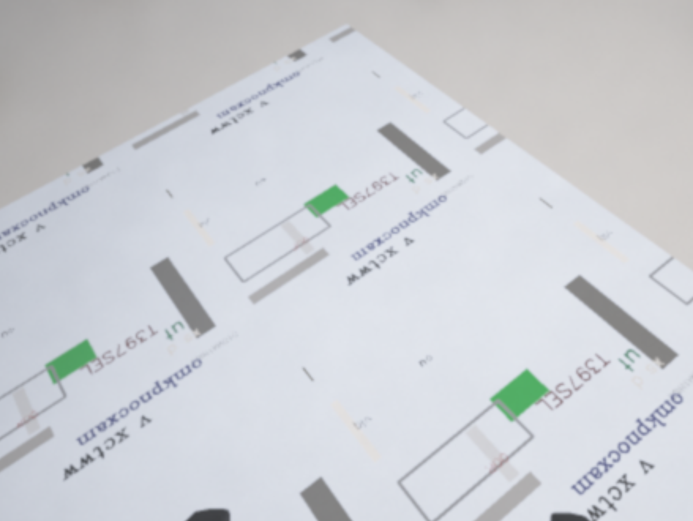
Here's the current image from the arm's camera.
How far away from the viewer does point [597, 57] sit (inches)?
10 in.

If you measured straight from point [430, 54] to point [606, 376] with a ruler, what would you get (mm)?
159 mm.

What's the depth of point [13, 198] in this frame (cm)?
25 cm.

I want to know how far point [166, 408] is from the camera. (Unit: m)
0.19 m.

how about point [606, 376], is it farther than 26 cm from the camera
No.

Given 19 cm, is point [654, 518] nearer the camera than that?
Yes.

